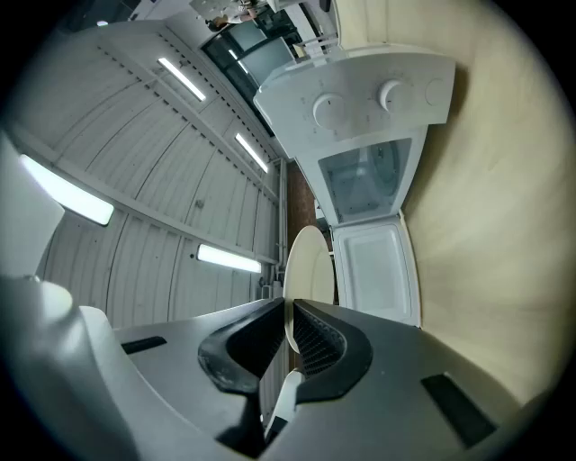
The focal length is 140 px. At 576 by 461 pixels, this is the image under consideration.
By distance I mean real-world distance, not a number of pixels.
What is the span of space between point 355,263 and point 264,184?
333.3 centimetres

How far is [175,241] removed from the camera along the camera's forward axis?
1463 mm

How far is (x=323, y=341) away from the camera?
0.227 ft

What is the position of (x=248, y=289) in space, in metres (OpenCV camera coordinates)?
(-0.756, 1.150, 2.450)

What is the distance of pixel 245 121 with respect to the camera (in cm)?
318.9

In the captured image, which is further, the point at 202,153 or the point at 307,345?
the point at 202,153

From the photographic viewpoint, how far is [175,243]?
1.455m

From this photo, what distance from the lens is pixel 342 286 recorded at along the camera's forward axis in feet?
1.235

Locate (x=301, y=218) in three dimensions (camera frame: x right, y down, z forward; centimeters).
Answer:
(33.7, -30.0, 350.9)

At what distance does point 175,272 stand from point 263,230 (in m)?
2.091

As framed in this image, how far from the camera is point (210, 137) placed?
2102 millimetres

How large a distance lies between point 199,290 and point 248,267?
0.811 metres

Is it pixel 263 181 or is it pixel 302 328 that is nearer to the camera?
pixel 302 328

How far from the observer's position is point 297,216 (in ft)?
11.705

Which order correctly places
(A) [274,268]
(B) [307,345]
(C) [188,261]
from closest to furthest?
(B) [307,345] → (C) [188,261] → (A) [274,268]

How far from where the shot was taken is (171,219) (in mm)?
1298

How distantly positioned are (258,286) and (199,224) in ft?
5.482
